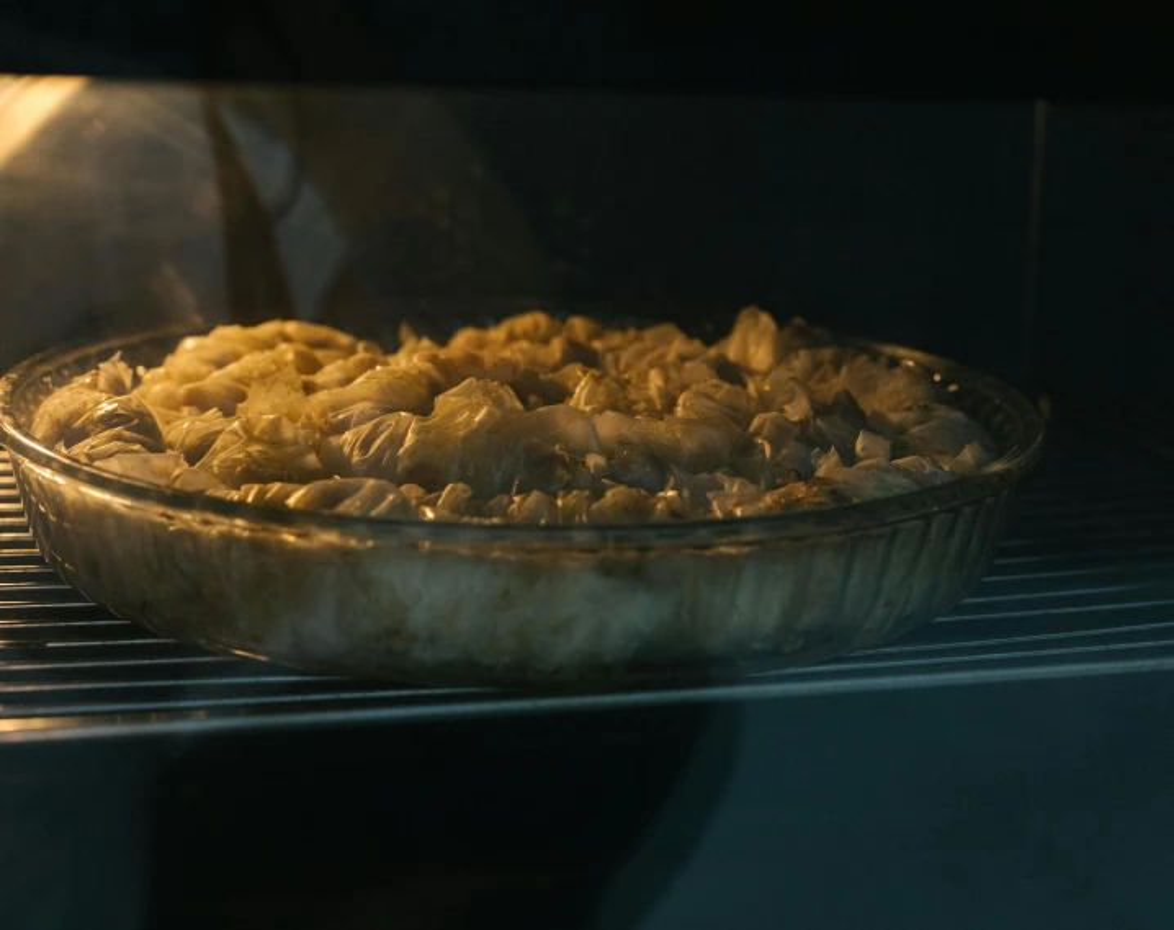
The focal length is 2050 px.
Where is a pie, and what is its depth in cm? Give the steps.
Pixel: (524, 419)
Endpoints: (40, 419), (988, 438)
Apparent size = √((988 - 40)² + (438 - 419)²) = 948 px
True size ≈ 25.5 cm
Distance from the camera = focal length × true size / apparent size = 2050 × 25.5 / 948 = 55.1 cm
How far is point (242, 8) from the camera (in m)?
0.486
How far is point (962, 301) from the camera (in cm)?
71.7
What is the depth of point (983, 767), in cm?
49.1
